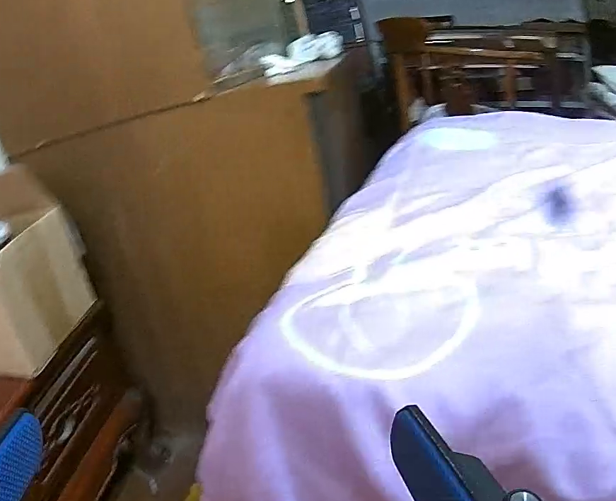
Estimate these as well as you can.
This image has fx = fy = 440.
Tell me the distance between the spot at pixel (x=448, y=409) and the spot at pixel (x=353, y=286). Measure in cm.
The distance is about 15cm.
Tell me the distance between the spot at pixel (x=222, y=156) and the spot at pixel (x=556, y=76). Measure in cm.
The distance is about 200cm.
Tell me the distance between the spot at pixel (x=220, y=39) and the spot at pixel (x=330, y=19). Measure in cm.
The distance is about 304cm.
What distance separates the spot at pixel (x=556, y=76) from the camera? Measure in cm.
Approximately 181cm.
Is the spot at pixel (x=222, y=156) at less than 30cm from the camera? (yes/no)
No.
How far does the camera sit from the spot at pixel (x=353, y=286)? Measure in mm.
About 385mm from the camera.
